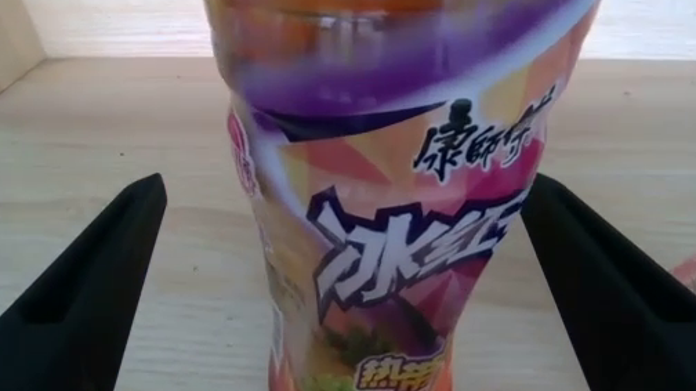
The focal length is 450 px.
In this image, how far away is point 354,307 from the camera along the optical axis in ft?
0.29

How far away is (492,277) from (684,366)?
15.3 centimetres

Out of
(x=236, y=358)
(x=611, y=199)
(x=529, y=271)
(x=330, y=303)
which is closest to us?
(x=330, y=303)

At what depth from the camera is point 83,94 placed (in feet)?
1.16

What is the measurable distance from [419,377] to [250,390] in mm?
90

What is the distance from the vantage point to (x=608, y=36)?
0.39m

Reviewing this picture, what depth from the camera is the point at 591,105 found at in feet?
1.13

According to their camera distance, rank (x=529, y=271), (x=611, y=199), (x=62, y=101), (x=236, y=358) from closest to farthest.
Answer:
1. (x=236, y=358)
2. (x=529, y=271)
3. (x=611, y=199)
4. (x=62, y=101)

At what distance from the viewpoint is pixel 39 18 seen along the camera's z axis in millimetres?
401

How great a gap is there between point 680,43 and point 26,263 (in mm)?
497

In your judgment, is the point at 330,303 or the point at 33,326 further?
the point at 330,303

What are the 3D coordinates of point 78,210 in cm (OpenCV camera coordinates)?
(-15.9, 0.9, 25.1)

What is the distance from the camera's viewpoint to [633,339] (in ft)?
0.27

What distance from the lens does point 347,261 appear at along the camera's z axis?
0.265 ft

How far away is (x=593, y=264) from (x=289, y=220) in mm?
61

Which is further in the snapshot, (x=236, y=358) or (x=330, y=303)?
(x=236, y=358)

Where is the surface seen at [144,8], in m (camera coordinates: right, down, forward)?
(-0.180, -0.164, 0.385)

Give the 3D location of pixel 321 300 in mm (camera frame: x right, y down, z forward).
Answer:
(-6, 21, 90)

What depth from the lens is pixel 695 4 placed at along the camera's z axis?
373 mm

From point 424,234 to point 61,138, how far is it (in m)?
0.32

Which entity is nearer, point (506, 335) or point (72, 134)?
point (506, 335)

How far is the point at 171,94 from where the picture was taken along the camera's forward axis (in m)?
0.35

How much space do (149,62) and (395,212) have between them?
1.298 feet
